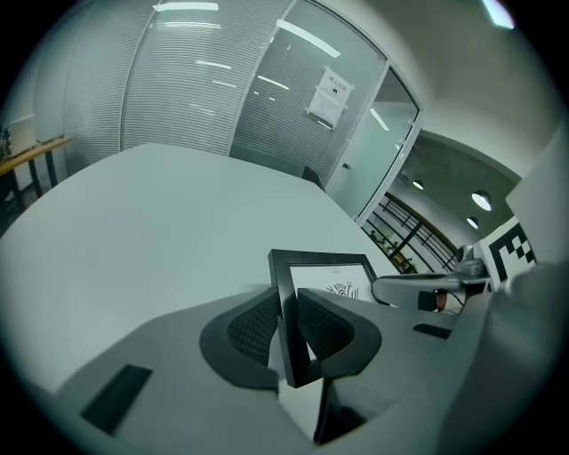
Comparing how far the surface at (315, 185) and the surface at (358, 210) are from the camera, the nearer is the surface at (315, 185).
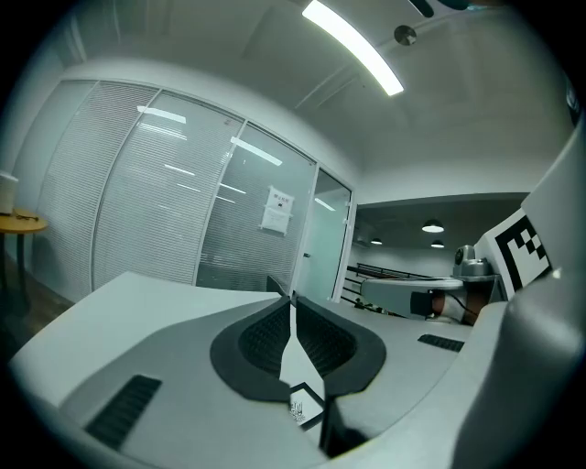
Comparing how far the surface at (339, 229) and the surface at (280, 139) are from the camera, the nearer is the surface at (280, 139).
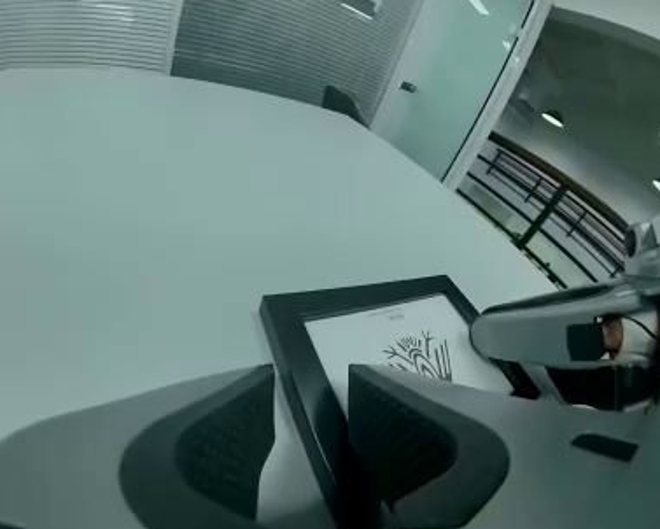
Comparing how far the surface at (314, 116) and the surface at (175, 370) are from the camera, the nearer is the surface at (175, 370).
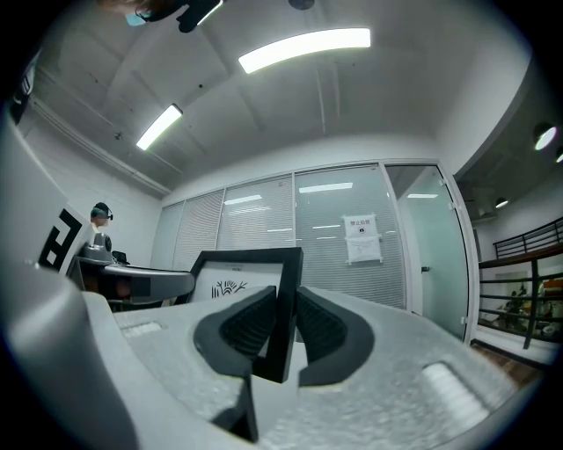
Comparing how far the surface at (314, 242) and the surface at (171, 243) are from the camera, the nearer is the surface at (314, 242).
